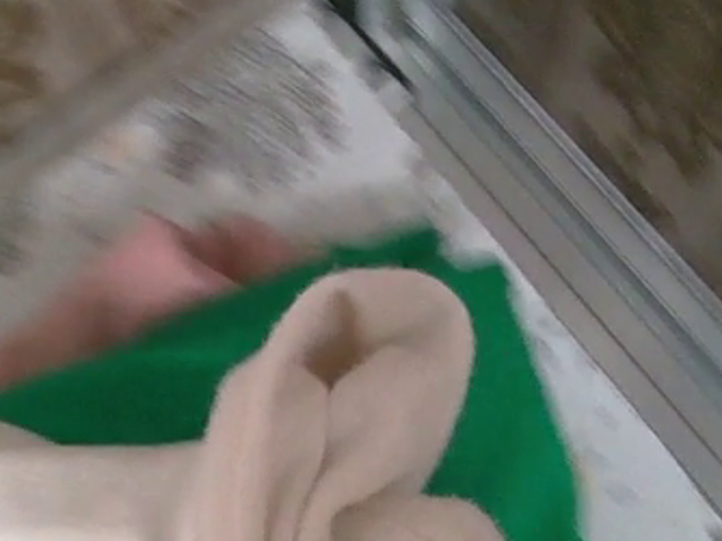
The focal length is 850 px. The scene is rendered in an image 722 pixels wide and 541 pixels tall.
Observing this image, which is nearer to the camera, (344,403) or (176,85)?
(344,403)

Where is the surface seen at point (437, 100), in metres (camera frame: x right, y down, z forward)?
(0.026, -0.059, 0.307)

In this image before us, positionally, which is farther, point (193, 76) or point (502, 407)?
point (193, 76)

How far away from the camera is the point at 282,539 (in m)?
0.08

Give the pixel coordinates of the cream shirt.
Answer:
(331, 403)

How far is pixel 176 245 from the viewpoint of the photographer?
21.7 cm

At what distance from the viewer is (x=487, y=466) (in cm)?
17.5

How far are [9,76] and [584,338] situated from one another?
0.20 m

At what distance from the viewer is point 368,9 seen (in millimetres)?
301

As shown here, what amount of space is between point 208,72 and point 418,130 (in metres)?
0.07

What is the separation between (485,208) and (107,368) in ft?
0.41

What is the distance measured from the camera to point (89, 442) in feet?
0.64

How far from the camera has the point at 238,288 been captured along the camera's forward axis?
21.5cm

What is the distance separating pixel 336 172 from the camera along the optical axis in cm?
25.8

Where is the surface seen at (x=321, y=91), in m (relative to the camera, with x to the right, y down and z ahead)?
(-0.013, -0.056, 0.273)

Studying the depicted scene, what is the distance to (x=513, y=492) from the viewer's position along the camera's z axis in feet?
0.57

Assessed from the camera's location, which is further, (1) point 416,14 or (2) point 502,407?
(1) point 416,14

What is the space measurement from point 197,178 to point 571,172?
0.13 metres

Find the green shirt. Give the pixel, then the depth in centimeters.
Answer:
[513, 416], 17.9 centimeters
